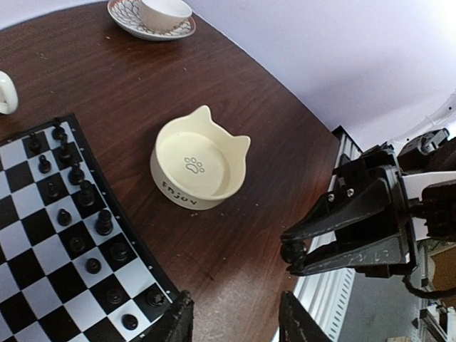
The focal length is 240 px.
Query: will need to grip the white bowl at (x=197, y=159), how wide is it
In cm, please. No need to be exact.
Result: 12 cm
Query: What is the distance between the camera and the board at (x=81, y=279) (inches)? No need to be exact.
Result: 7 in
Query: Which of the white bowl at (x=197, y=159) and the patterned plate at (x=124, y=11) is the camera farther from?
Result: The patterned plate
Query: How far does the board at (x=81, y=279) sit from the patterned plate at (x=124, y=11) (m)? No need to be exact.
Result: 0.53 m
